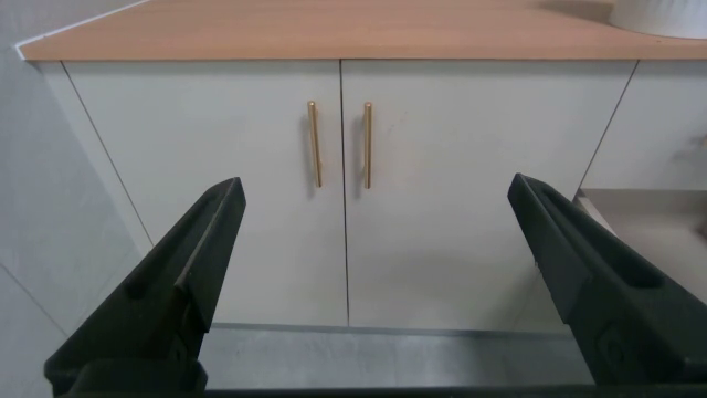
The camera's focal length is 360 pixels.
Can you estimate how far point (25,65) is from point (466,41) in cm? Round it.
61 centimetres
How far off is point (540,317) from whoever took this picture in cm? Round it.
82 centimetres
Any idea how far point (228,124) is from point (540,317) in cm? Round it.
78 centimetres
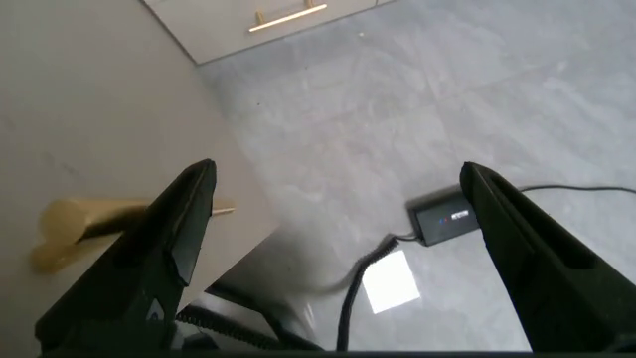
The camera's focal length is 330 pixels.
Can you estimate how far point (553,192) is from point (288,286) in cm? Round it.
64 centimetres
How far off is point (553,192) from whoever took this picture in cm? Round it.
74 centimetres
Any idea how far point (509,126) is from point (608,163) in cm? Round it.
23 centimetres
